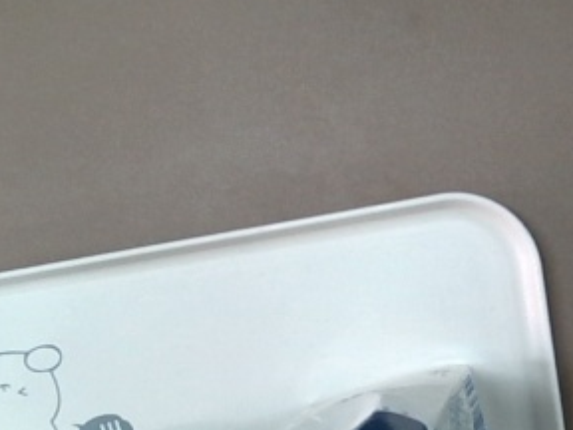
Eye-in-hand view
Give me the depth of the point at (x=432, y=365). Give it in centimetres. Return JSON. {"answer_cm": 31.1}
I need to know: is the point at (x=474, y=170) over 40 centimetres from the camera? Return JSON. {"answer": false}
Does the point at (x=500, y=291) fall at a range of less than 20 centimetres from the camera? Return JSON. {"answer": false}
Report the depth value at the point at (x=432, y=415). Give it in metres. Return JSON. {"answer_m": 0.224}
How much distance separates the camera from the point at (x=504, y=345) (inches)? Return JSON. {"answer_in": 11.9}
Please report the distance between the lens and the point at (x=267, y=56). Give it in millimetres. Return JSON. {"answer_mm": 339}
